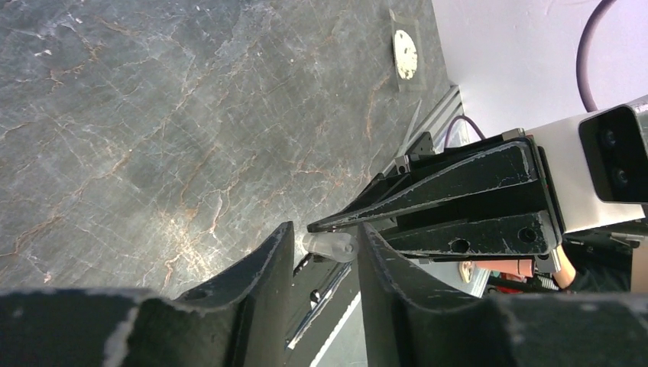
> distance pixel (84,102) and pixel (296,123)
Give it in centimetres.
About 20.8cm.
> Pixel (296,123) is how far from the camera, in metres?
About 0.391m.
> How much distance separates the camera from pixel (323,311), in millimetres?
About 434mm.
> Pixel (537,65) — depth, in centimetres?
About 64.5cm.
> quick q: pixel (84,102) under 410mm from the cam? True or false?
True.
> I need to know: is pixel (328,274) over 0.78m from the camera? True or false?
False.
